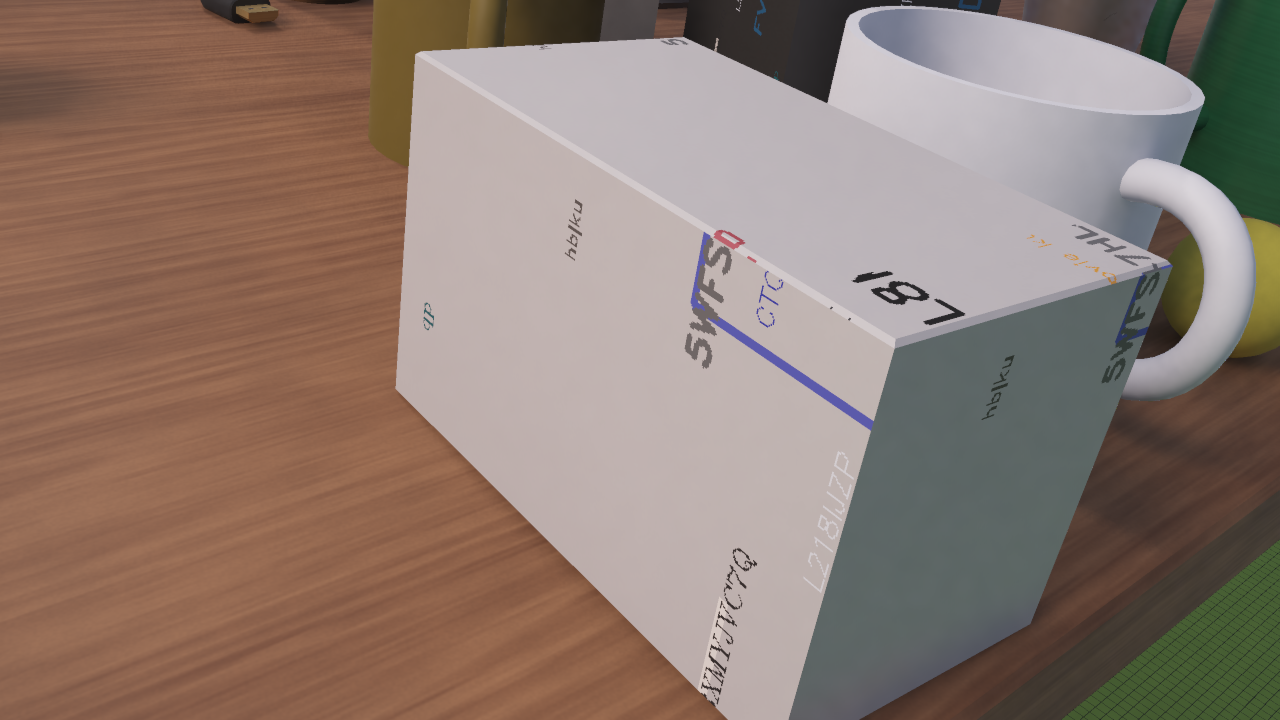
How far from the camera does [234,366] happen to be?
0.269 m

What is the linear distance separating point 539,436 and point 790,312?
74mm

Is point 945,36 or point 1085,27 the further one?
point 1085,27

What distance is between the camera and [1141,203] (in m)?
0.281

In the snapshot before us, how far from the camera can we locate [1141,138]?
26.9cm

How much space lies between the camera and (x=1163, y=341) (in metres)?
0.356

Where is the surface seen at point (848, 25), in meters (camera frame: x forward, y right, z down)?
(0.299, 0.051, -0.082)

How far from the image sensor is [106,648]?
0.630ft

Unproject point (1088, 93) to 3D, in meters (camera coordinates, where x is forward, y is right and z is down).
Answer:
(0.331, 0.122, -0.073)

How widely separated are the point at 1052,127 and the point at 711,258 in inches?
4.81

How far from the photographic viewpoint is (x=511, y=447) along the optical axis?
0.235m

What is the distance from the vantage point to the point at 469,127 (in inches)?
8.78

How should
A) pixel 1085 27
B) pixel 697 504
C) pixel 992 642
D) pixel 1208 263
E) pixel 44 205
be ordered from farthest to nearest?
pixel 1085 27
pixel 44 205
pixel 1208 263
pixel 992 642
pixel 697 504

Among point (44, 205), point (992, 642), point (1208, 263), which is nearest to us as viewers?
point (992, 642)

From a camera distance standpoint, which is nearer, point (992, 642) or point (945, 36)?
point (992, 642)

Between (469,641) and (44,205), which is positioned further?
(44,205)

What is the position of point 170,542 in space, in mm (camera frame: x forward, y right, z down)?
(216, -83, 32)

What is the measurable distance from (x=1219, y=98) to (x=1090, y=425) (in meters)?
0.326

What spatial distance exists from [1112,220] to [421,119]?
0.157m

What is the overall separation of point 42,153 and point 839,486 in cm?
28.6

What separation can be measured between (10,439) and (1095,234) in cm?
20.3

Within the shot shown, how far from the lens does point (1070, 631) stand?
0.232 metres

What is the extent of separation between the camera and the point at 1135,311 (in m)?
0.193
